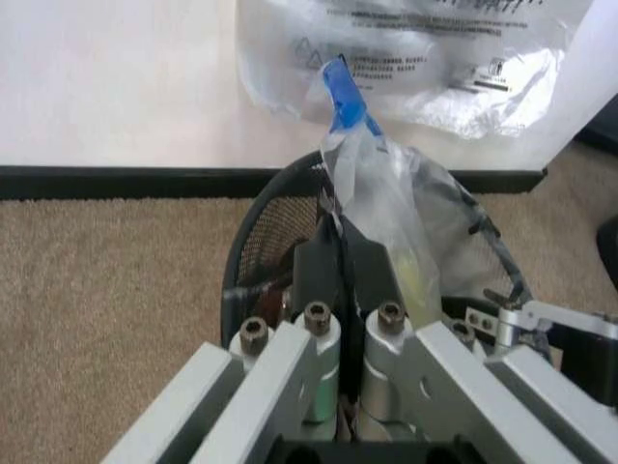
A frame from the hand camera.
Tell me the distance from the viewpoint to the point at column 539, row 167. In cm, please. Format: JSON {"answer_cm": 66.8}
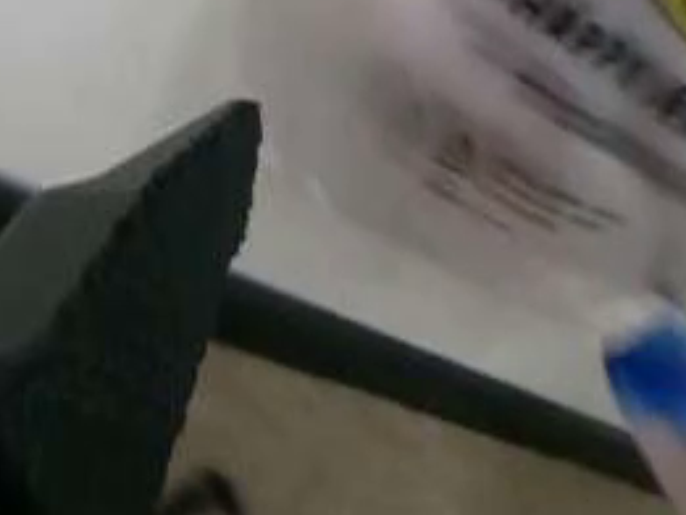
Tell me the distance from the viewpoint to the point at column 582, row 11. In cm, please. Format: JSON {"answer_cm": 34.9}
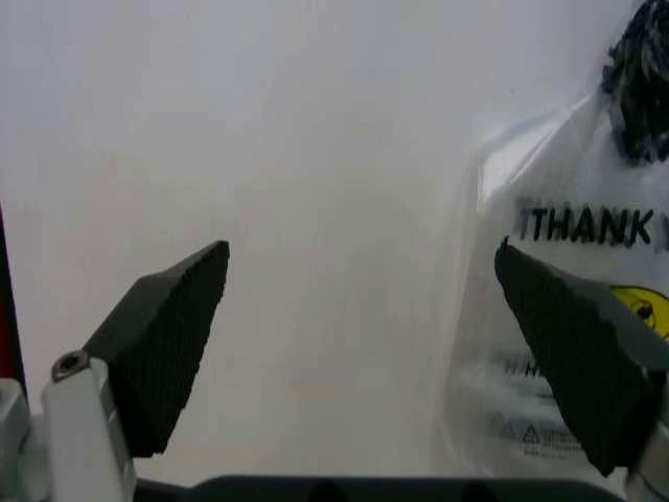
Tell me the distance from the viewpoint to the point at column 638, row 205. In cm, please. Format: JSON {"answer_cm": 37.8}
